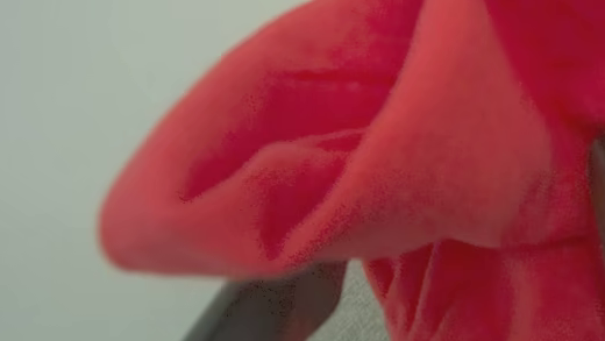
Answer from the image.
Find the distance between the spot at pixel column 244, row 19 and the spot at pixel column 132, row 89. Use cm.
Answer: 5.9 centimeters
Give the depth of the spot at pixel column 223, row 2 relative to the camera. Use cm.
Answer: 26.5 centimeters
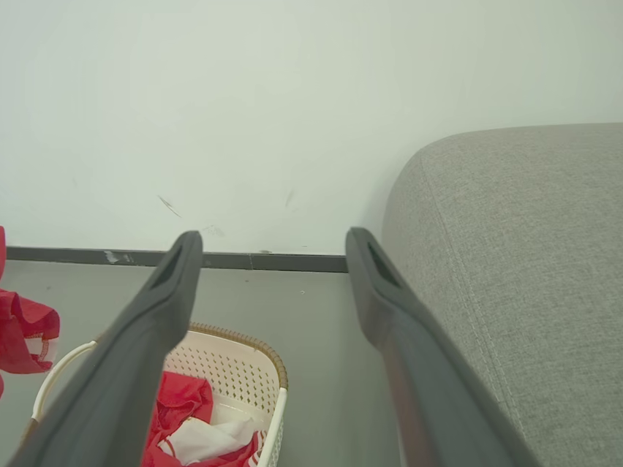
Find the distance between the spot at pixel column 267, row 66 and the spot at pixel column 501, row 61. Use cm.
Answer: 30.1 centimeters
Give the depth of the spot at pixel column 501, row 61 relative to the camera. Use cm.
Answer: 49.1 centimeters
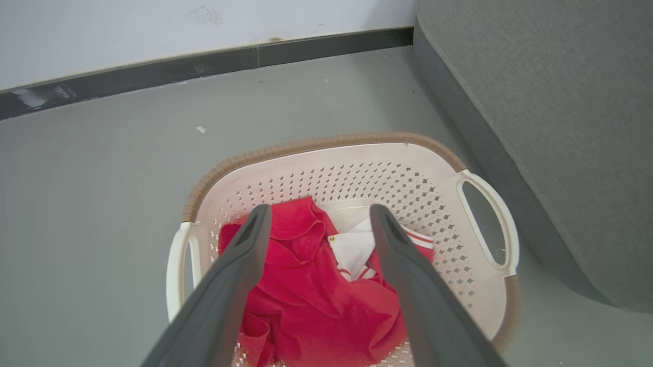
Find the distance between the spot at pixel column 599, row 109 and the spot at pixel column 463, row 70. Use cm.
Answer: 16.9 centimeters
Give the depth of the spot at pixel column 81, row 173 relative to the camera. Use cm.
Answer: 34.2 centimeters
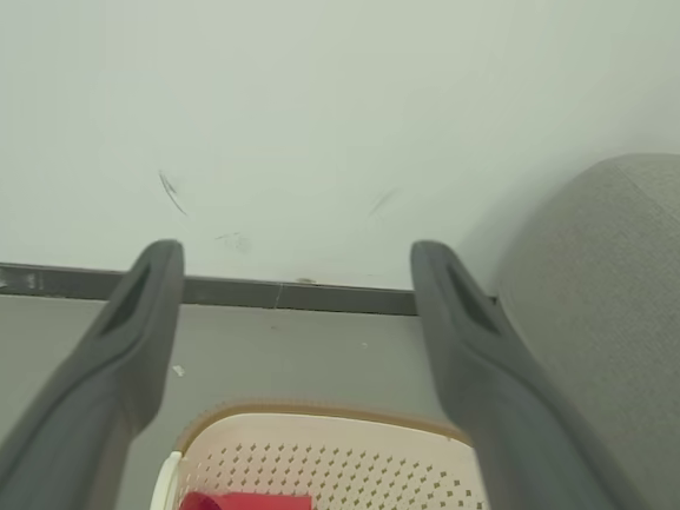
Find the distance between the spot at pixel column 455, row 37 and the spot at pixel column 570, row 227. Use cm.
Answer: 23.8 centimeters
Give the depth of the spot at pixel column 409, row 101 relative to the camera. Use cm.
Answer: 62.2 centimeters
